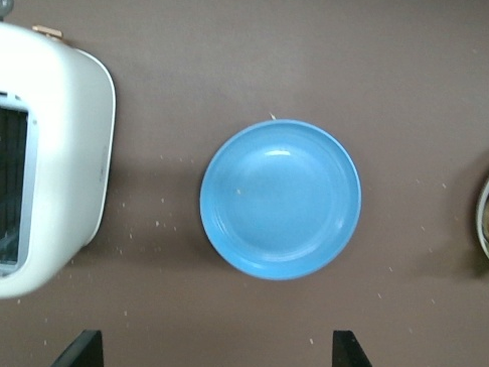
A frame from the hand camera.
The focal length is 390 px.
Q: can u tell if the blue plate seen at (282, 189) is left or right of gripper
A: From what I can see, right.
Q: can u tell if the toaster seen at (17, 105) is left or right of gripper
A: From what I can see, left.
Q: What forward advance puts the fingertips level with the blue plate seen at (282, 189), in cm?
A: 33.2 cm more.
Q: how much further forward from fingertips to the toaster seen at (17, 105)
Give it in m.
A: It's 0.144 m.
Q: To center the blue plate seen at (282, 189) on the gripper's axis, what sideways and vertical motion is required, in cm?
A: It's 5.8 cm to the right and 3.6 cm up.
